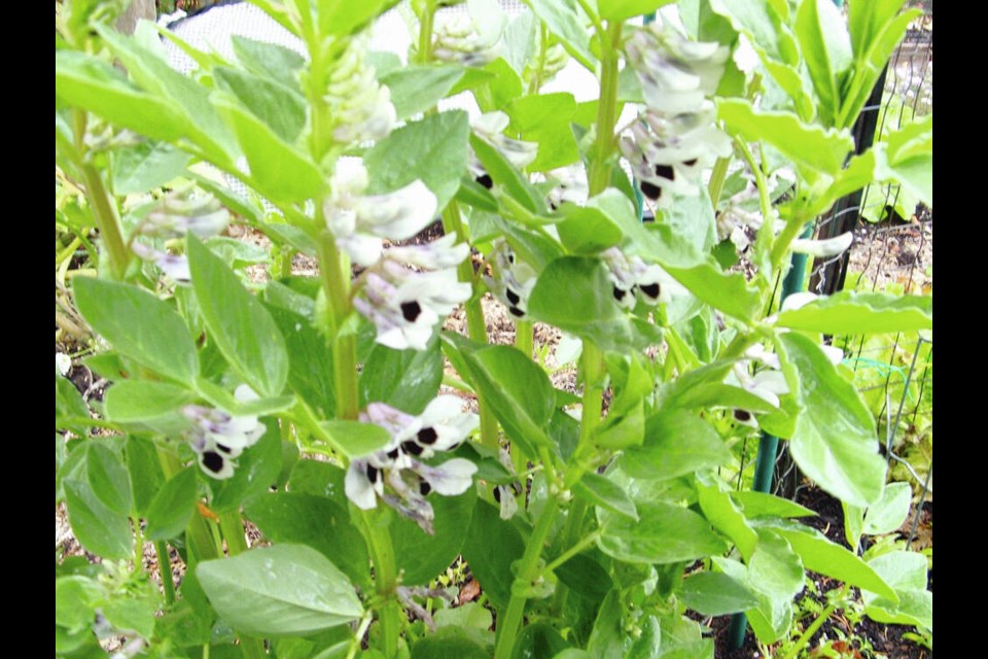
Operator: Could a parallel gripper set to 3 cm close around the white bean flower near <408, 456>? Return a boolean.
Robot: false
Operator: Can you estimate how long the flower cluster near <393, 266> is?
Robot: The estimate for the length of the flower cluster near <393, 266> is 8.4 cm.
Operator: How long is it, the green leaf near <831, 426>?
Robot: From one end to the other, the green leaf near <831, 426> is roughly 8.8 cm.
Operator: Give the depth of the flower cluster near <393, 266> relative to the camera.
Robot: The range from the camera to the flower cluster near <393, 266> is 60.6 cm.
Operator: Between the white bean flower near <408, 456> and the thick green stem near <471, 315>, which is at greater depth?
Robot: Of the white bean flower near <408, 456> and the thick green stem near <471, 315>, the camera is farther from the thick green stem.
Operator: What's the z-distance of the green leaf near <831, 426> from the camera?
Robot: Looking through the camera, the green leaf near <831, 426> is about 63.8 cm away.
